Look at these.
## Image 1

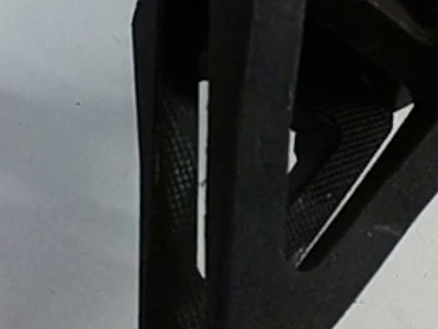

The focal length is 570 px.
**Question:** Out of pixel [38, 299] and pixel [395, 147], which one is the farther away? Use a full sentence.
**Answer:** Depth comparison of pixel [38, 299] and pixel [395, 147]: the farther is pixel [38, 299].

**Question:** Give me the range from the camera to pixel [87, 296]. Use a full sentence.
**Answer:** The z-distance from the camera to pixel [87, 296] is 20.3 centimetres.

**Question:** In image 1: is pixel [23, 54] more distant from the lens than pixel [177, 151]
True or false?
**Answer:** True.

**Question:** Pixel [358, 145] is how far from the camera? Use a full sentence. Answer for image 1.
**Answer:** The distance between the camera and pixel [358, 145] comes out to 11.5 centimetres.

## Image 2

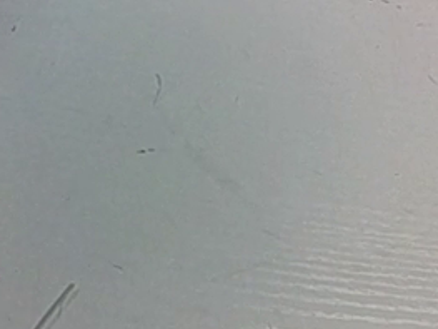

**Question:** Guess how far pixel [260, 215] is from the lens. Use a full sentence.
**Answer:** The depth of pixel [260, 215] is 20.1 centimetres.

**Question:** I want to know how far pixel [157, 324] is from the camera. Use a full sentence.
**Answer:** Relative to the camera, pixel [157, 324] sits at a depth of 17.5 centimetres.

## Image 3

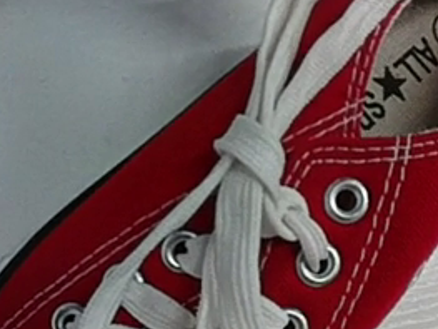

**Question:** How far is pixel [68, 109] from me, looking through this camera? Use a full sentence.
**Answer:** Measured from the camera, pixel [68, 109] is 17.9 centimetres away.

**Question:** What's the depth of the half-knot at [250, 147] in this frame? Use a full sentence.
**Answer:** In this image, the depth of the half-knot at [250, 147] is roughly 11.4 centimetres.

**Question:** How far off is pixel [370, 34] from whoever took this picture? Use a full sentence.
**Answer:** The camera sees pixel [370, 34] at a depth of 12.4 centimetres.

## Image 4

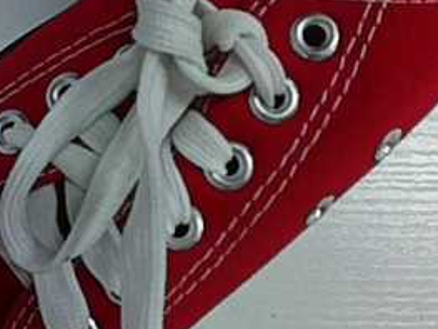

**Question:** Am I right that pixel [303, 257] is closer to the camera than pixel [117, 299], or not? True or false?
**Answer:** False.

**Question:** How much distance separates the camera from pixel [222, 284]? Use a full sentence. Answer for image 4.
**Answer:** Pixel [222, 284] sits 11.6 centimetres from the camera.

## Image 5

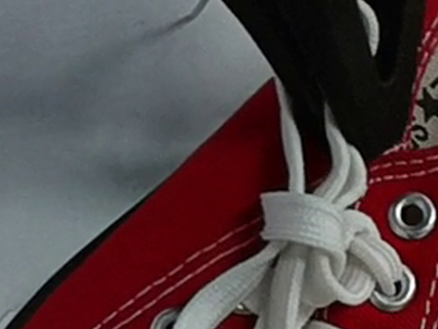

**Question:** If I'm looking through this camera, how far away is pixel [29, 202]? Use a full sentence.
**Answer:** Pixel [29, 202] appears at a camera distance of 15.2 centimetres.

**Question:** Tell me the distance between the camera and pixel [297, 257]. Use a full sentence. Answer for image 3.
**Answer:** Measured from the camera, pixel [297, 257] is 12.2 centimetres away.

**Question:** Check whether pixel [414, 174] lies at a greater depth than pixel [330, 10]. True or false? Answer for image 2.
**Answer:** False.

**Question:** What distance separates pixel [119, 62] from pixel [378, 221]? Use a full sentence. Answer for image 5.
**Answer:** A string stretched from pixel [119, 62] to pixel [378, 221] would measure 9.7 centimetres.

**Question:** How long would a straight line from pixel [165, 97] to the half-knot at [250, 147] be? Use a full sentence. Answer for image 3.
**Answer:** The vector from pixel [165, 97] to the half-knot at [250, 147] has a length of 7.3 centimetres.

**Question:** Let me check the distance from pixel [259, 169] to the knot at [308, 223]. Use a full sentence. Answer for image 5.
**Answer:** A straight line from pixel [259, 169] to the knot at [308, 223] would be 1.9 centimetres long.

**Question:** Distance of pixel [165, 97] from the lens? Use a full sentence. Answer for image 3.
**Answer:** Pixel [165, 97] appears at a camera distance of 18.0 centimetres.

